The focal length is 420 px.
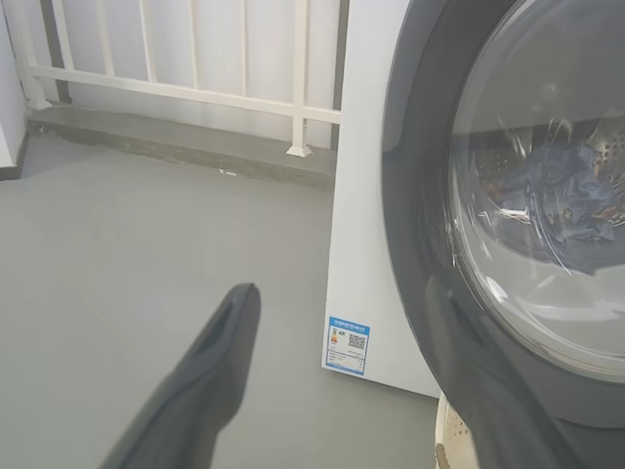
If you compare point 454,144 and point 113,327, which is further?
point 113,327

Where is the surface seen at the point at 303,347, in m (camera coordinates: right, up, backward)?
(-0.014, -0.215, -0.797)

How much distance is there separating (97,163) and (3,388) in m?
1.075

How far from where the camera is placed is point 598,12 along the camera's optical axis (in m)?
0.395

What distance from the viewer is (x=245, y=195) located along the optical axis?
140.8 centimetres

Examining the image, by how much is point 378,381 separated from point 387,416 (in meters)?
0.058

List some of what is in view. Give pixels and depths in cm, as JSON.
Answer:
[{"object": "white railing", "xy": [192, 30], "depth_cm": 146.2}]

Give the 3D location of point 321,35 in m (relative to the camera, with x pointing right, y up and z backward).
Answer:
(0.030, 0.621, -1.332)

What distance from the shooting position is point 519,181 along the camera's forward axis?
0.521 metres

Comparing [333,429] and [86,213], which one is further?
[86,213]

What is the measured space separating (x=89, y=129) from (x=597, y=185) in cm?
173.3

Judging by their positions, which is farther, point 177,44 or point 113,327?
point 177,44

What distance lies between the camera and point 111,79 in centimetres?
166.7

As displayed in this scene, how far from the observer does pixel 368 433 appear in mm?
628

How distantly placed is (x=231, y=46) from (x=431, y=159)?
46.34 inches

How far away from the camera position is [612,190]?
50.3cm

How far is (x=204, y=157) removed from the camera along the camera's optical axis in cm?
159.8

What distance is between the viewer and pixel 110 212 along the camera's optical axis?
4.128 ft
